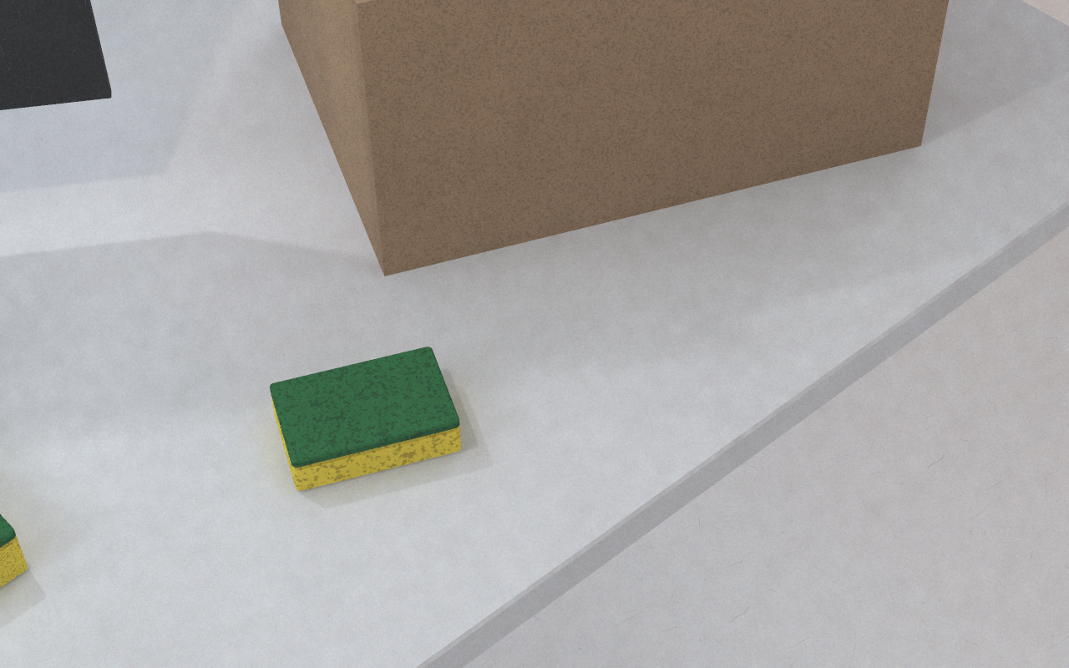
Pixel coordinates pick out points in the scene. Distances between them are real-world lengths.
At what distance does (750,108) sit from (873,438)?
3.007ft

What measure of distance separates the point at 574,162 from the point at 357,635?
358mm

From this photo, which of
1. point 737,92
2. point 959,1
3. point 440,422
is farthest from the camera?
point 959,1

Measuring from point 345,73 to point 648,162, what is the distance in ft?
0.699

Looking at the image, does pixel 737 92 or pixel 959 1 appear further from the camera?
pixel 959 1

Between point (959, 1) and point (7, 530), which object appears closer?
point (7, 530)

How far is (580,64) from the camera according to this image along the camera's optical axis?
3.616 ft

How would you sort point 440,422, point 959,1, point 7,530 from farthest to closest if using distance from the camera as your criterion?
point 959,1 → point 440,422 → point 7,530

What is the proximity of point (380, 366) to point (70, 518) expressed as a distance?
0.671ft

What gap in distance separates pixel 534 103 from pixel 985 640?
38.31 inches

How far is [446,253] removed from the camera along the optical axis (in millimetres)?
1177

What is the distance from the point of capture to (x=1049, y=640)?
71.82 inches

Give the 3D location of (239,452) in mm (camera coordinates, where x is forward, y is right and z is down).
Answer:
(1068, -180, 72)

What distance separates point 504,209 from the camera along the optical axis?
116.7 cm

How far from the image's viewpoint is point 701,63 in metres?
1.135

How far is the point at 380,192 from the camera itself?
3.676 ft

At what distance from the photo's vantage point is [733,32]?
1125mm

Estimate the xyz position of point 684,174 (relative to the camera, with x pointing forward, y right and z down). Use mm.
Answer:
(1200, 103, -109)

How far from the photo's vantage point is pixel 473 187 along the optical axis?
3.753ft

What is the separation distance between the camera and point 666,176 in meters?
1.196

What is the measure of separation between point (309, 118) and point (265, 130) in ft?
0.112

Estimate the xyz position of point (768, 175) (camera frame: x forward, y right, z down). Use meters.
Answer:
(1.229, 0.164, -0.111)
